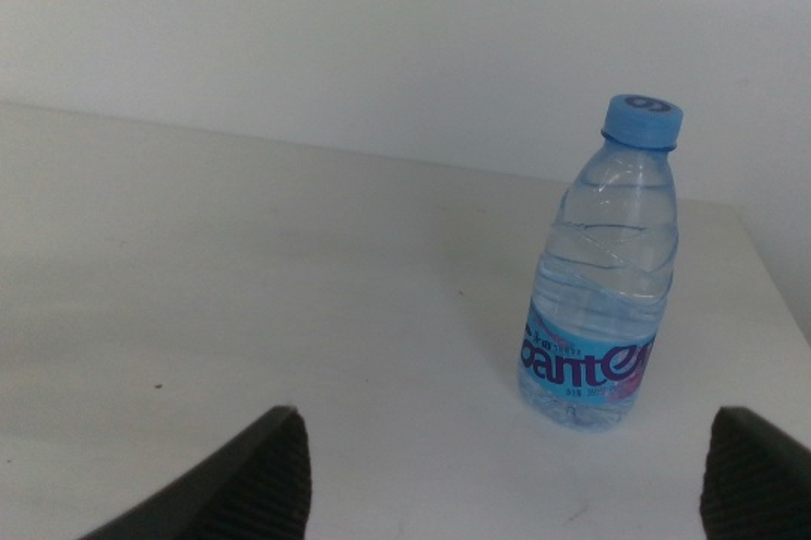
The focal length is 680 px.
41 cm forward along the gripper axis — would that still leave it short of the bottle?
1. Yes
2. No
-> 2
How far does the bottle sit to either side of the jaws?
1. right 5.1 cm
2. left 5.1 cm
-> 1
